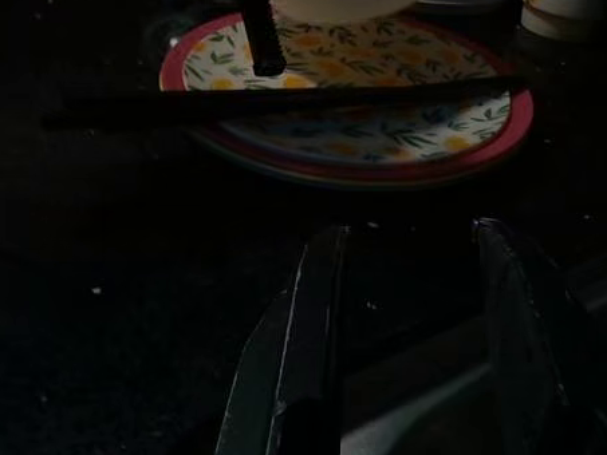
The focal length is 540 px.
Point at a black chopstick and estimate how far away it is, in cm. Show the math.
Location: (294, 98)
Opposite edges: (42, 119), (518, 77)
Span in pixels = √((518 − 42)² + (119 − 77)²) = 478 px
Physical span ≈ 25.2 cm
Distance = focal length × physical span ÷ span in pixels = 540 × 25.2 ÷ 478 = 28.5 cm
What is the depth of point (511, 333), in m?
0.083
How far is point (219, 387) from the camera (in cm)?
17.4
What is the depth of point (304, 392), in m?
0.066
